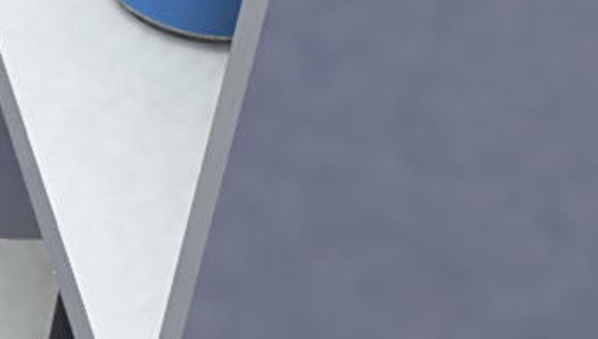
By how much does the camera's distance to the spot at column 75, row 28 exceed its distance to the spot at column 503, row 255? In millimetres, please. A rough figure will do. 146
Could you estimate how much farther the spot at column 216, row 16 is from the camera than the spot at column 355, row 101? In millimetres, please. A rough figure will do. 179
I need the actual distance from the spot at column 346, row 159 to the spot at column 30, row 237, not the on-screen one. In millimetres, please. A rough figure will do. 374
